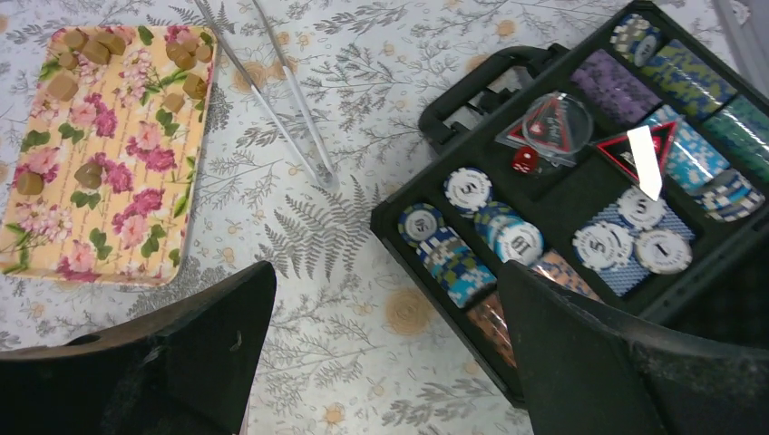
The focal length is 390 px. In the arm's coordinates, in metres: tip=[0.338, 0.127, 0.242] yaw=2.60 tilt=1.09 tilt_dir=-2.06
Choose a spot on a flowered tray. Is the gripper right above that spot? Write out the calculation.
Flowered tray: at (102, 235)
Going straight down, the gripper lands at: (415, 291)
Offset right in the picture ≈ -0.337 m
Offset up in the picture ≈ 0.061 m
Picture right, in the arm's axes = (cos(yaw), sin(yaw)) = (cos(2.60), sin(2.60)) = (-0.857, 0.516)
Picture up, in the arm's axes = (-sin(yaw), cos(yaw)) = (-0.516, -0.857)
Move = offset right · picture right + offset up · picture up = -0.337 · (-0.857, 0.516) + 0.061 · (-0.516, -0.857) = (0.257, -0.226) m
New position = tip + move = (0.338, 0.127) + (0.257, -0.226) = (0.595, -0.099) m
Length of the move = √(0.257² + (-0.226)²) = 0.342 m
Lined up (within 0.02 m)? 0.342 ≥ 0.02, so no
